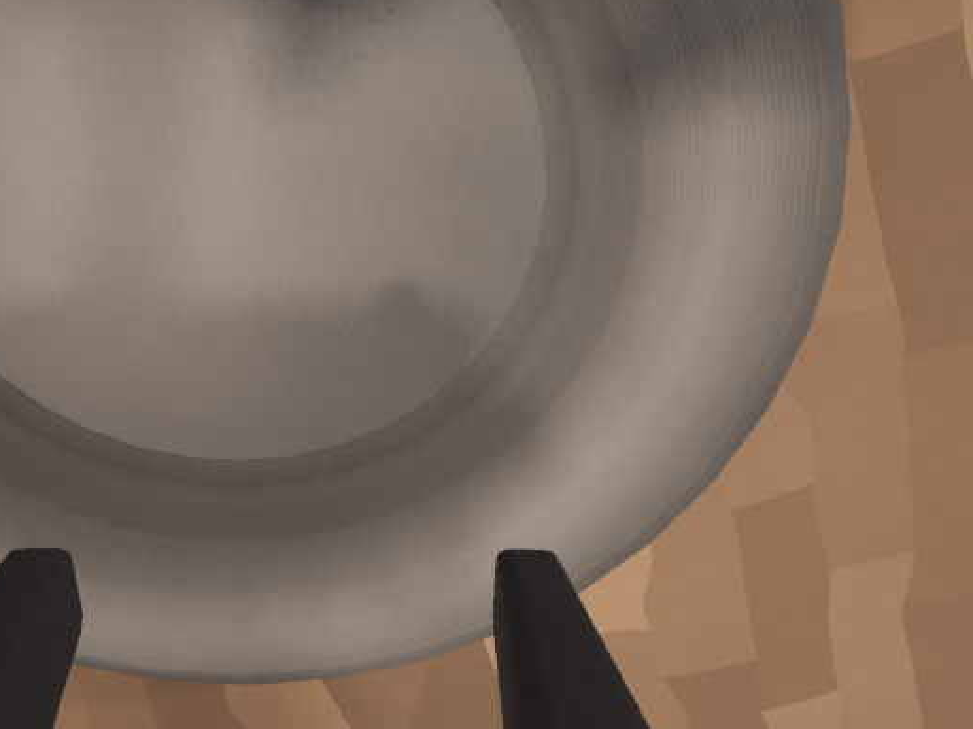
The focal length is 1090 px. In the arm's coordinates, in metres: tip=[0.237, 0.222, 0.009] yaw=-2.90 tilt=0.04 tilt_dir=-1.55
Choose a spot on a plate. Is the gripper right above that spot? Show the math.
Plate: pixel (282, 210)
Going straight down, the gripper lands at: (322, 239)
Gap right in the image ≈ -0.006 m
Gap up in the image ≈ 0.005 m
Image right, in the arm's axes = (cos(yaw), sin(yaw)) = (cos(-2.90), sin(-2.90)) = (-0.971, -0.239)
Image up, in the arm's axes = (-sin(yaw), cos(yaw)) = (0.239, -0.971)
Move = gap right × image right + gap up × image up = -0.006 × (-0.971, -0.239) + 0.005 × (0.239, -0.971) = (0.007, -0.003) m
Goal = tip + move = (0.237, 0.222) + (0.007, -0.003) = (0.244, 0.219) m
Distance to move = √(0.007² + (-0.003)²) = 0.008 m
Lined up (within 0.02 m)? 0.008 < 0.02, so yes
